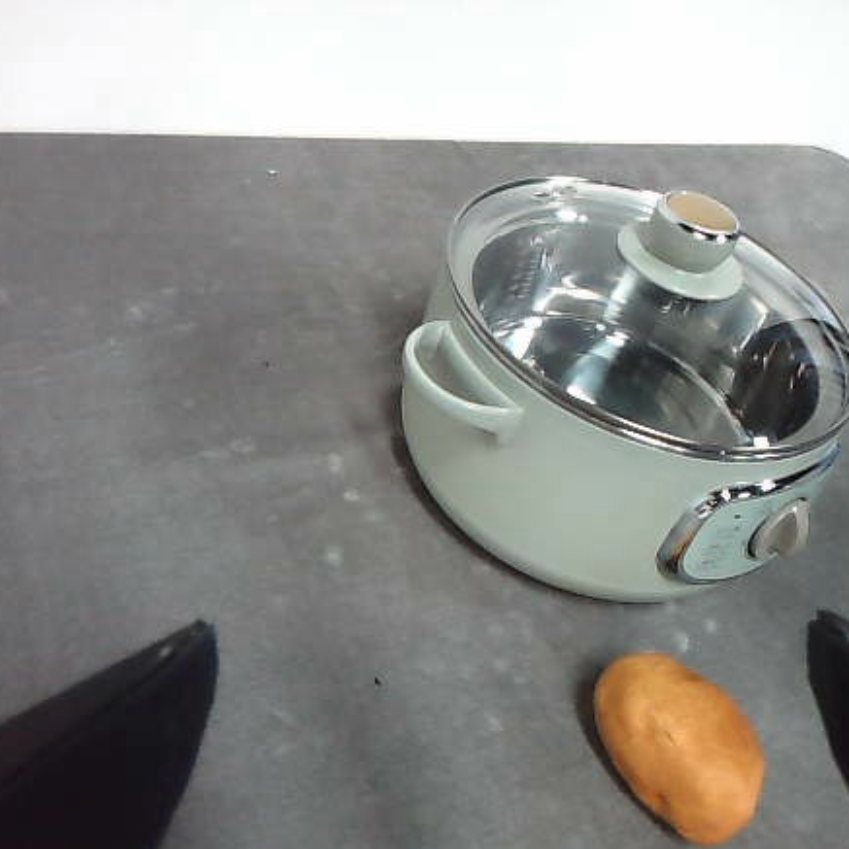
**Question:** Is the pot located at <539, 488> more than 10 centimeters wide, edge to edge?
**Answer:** Yes

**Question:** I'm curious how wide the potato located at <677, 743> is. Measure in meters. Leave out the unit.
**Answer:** 0.065

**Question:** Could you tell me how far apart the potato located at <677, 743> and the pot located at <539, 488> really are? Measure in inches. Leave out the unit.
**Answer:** 5.3

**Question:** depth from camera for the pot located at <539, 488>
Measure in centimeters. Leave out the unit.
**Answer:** 43.8

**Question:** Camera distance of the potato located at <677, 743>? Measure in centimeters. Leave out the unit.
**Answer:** 39.6

